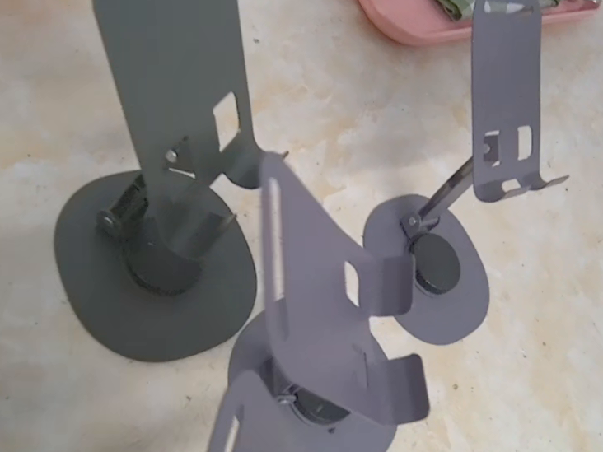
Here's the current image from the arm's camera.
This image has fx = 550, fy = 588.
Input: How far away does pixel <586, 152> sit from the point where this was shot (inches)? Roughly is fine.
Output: 17 inches
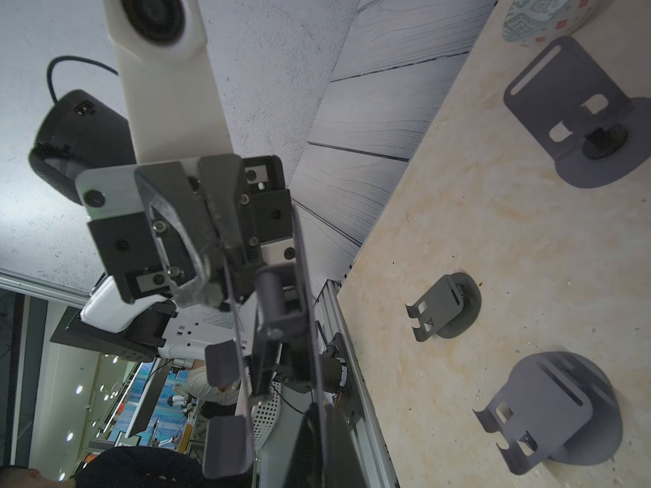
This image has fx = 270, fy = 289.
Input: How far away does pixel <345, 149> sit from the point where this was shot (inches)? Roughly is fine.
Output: 26 inches
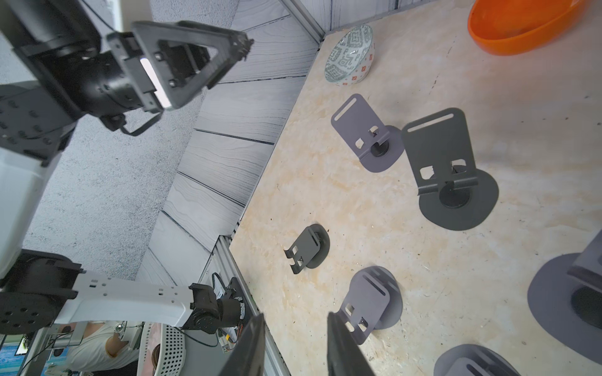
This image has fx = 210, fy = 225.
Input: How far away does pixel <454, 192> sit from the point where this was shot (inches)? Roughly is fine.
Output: 11 inches
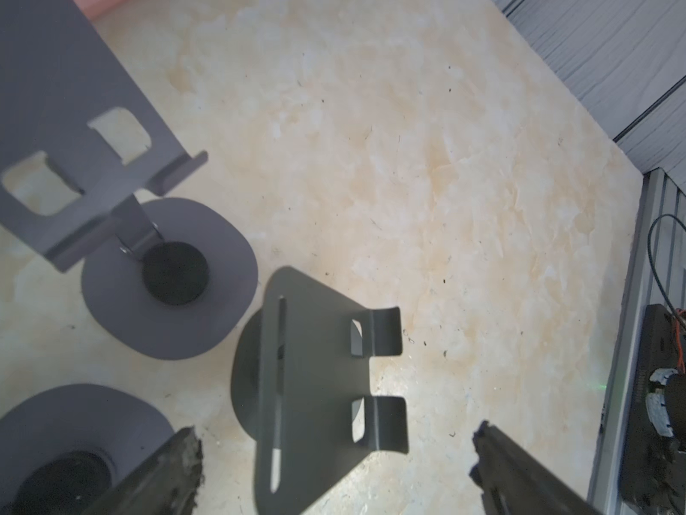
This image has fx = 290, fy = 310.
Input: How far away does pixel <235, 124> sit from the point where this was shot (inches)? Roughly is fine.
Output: 8 inches
